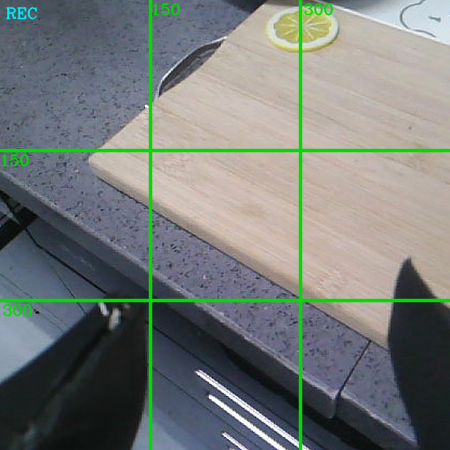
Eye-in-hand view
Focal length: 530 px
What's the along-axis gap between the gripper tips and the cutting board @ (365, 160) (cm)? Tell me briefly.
Roughly 23.4 centimeters.
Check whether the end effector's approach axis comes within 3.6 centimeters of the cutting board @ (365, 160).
no
